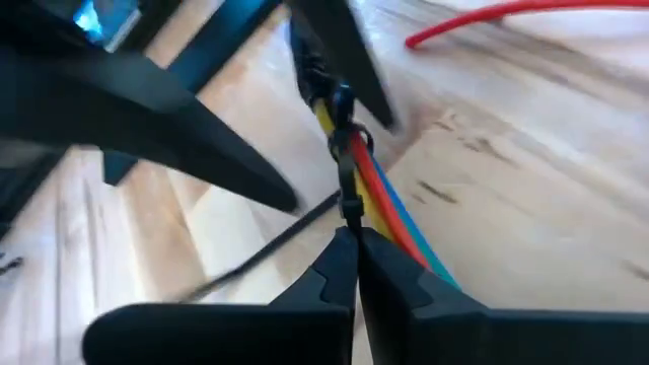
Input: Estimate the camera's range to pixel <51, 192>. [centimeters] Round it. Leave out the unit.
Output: 32
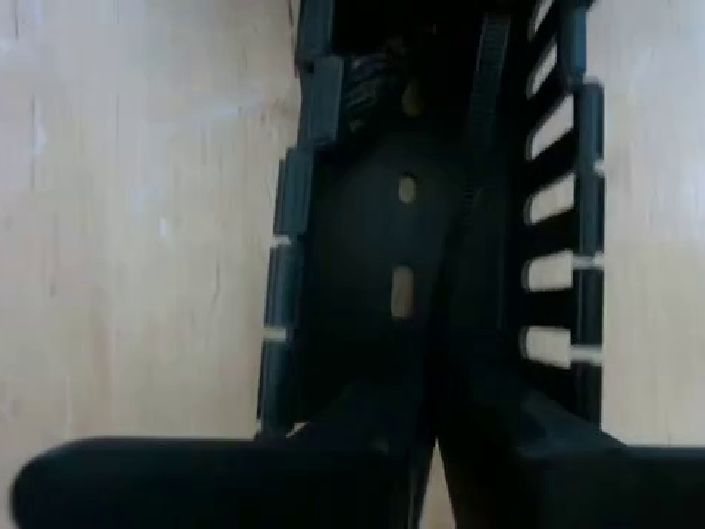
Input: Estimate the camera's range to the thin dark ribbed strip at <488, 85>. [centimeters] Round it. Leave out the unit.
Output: 11
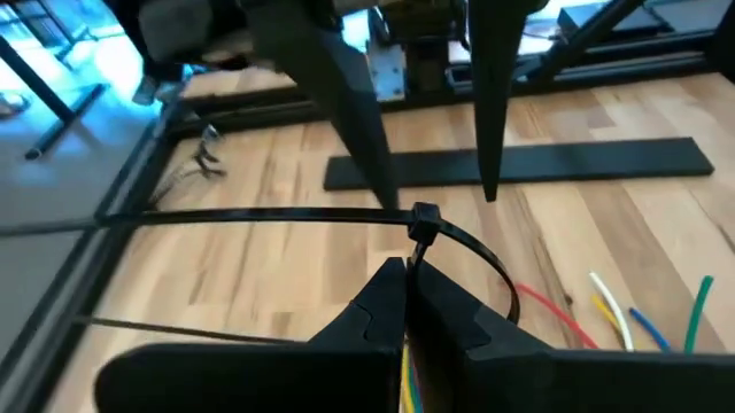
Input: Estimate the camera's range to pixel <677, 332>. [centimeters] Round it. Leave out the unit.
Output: 28
